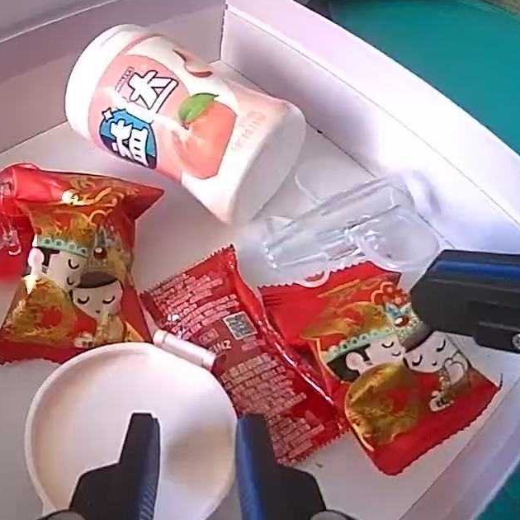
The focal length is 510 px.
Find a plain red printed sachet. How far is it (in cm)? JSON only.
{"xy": [239, 363], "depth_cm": 15.7}
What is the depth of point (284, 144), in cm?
17.0
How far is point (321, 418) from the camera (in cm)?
14.8
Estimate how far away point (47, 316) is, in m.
0.150
